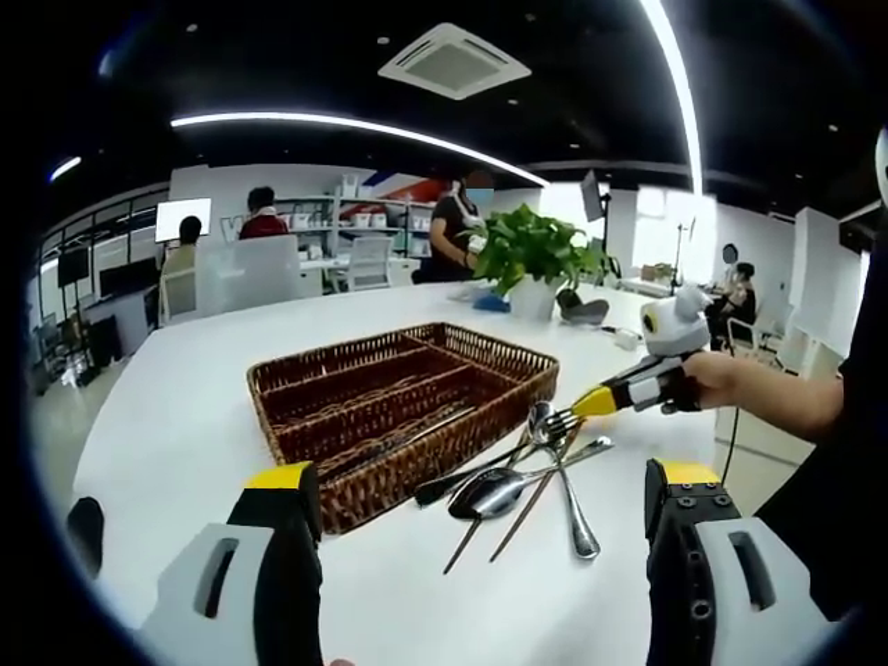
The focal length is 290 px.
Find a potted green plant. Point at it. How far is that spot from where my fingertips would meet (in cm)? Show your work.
Where the fingertips would meet: at (464, 454), depth ≈ 12.4 cm
Potted green plant: at (532, 255), depth ≈ 70.8 cm
Forward = object depth - fingertip depth = 70.8 - 12.4 = 58.4 cm
Right of the fingertips ≈ 15.8 cm
Down from the fingertips ≈ -26.5 cm
Total distance = √(forward² + right² + down²) = √(58.4² + 15.8² + (-26.5)²) = 66.0 cm
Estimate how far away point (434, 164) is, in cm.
414.6
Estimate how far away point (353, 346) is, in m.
0.416
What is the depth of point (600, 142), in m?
3.007
